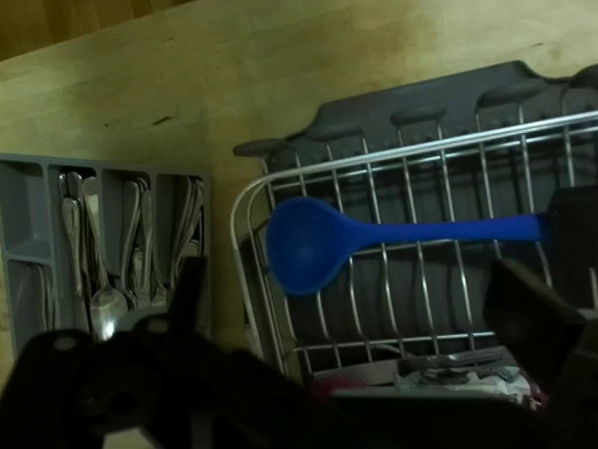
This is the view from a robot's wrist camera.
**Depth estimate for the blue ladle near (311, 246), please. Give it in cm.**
About 45.7 cm.

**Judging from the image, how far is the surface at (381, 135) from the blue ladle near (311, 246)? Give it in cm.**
About 11.7 cm.

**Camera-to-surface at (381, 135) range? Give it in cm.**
About 47.2 cm.

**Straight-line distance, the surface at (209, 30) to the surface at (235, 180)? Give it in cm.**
About 15.1 cm.

